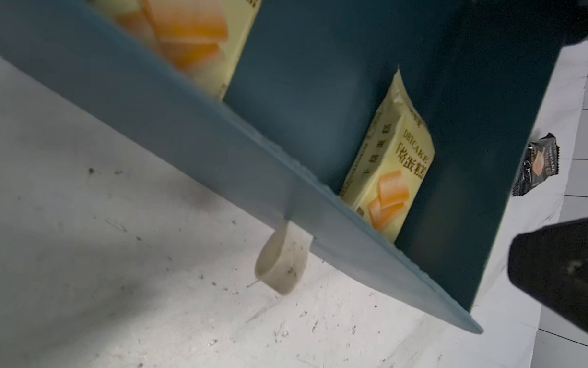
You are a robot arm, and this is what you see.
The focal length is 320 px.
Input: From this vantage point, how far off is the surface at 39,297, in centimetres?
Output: Roughly 8.8 centimetres.
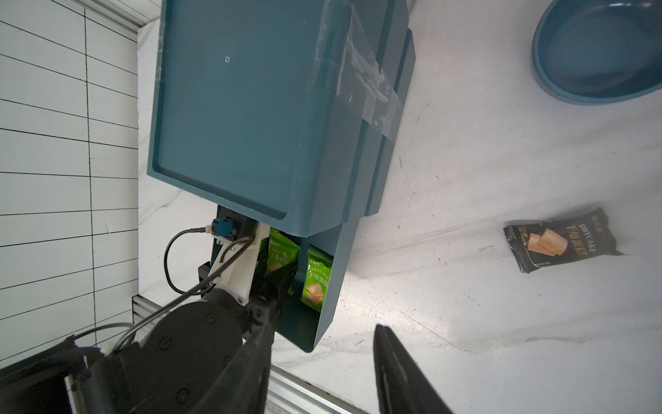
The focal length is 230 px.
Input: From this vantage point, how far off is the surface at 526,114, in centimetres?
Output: Roughly 26.4 centimetres.
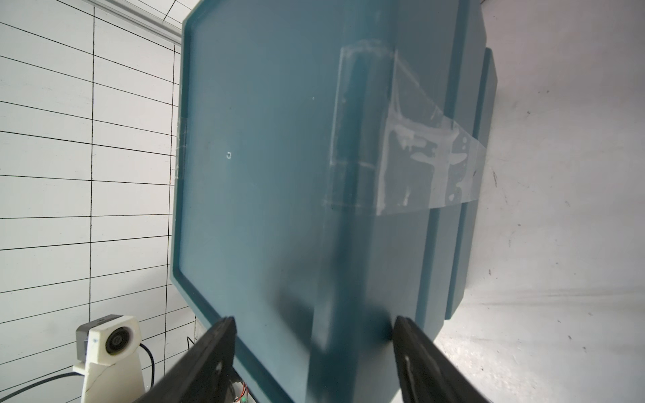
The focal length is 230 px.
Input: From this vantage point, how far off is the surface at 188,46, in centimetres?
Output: Roughly 18.0 centimetres.
